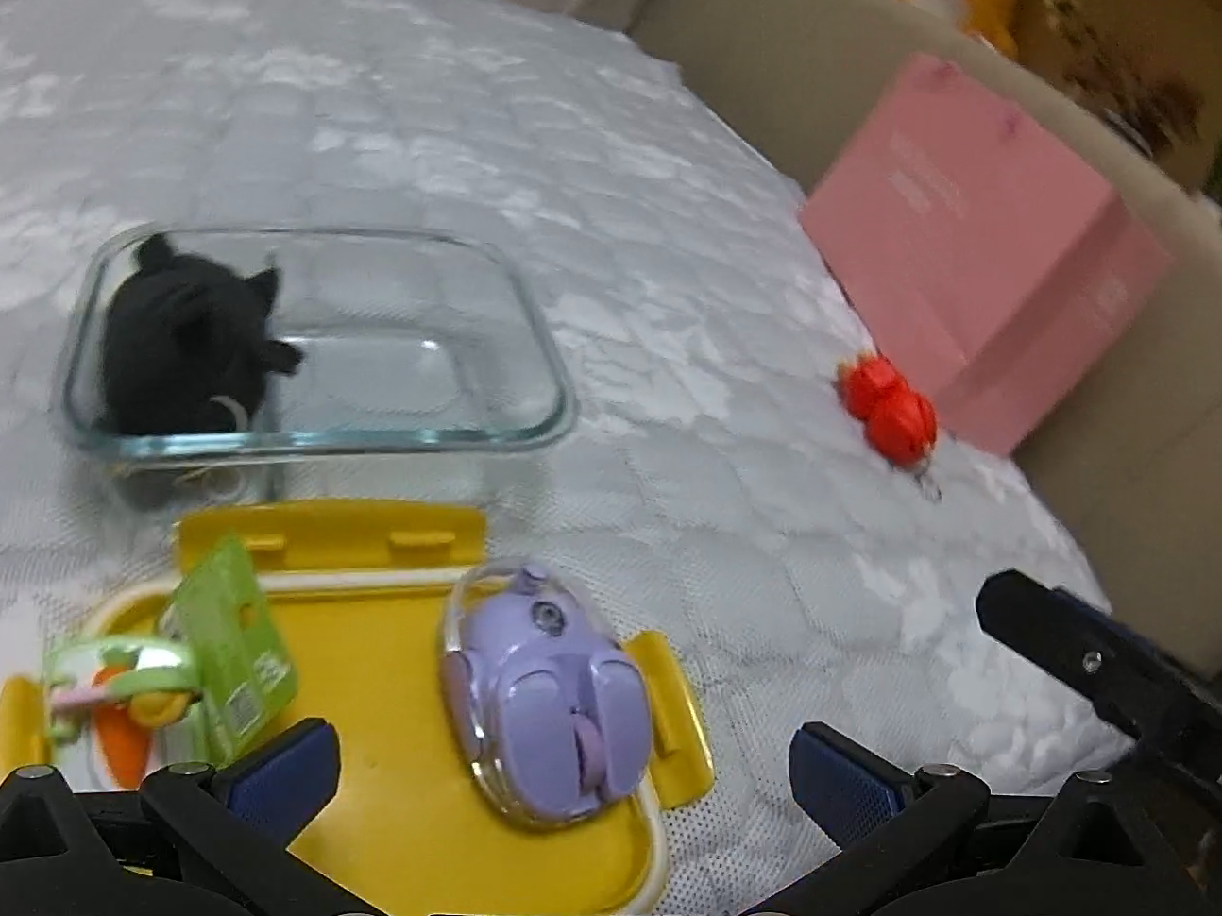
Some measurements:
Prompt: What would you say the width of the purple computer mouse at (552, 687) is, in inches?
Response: approx. 2.3 inches

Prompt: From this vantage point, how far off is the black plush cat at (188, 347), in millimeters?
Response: approx. 206 millimeters

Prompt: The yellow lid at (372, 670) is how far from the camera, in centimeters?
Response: approx. 22.8 centimeters

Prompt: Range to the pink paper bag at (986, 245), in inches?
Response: approx. 17.6 inches

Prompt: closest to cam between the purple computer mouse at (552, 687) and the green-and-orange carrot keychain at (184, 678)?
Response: the green-and-orange carrot keychain

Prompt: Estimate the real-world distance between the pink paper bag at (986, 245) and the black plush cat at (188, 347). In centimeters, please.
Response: approx. 54.9 centimeters

